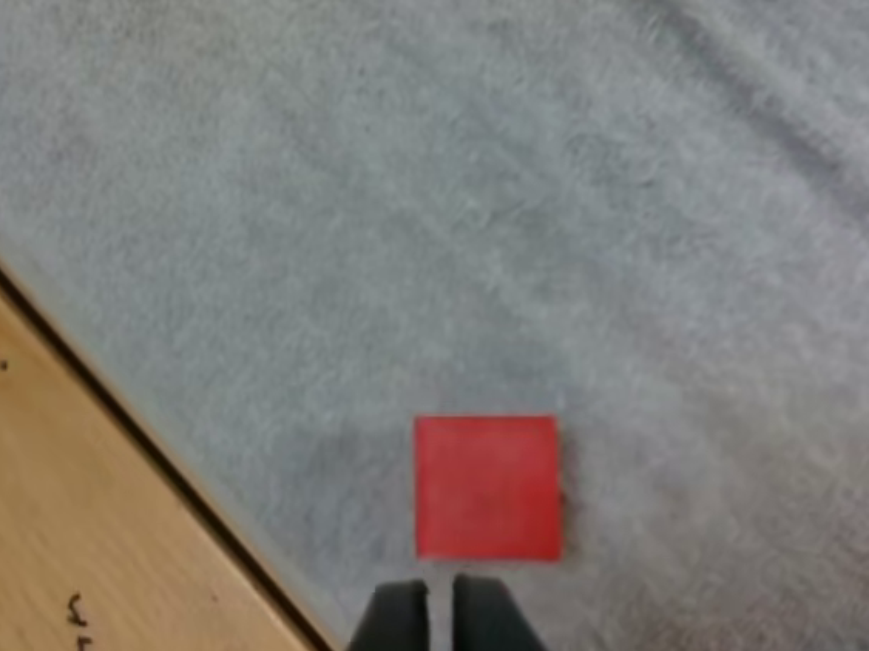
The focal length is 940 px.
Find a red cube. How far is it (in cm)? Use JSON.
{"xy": [488, 486], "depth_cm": 24.9}
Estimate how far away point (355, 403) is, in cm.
29.3
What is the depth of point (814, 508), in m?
0.264
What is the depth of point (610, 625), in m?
0.268
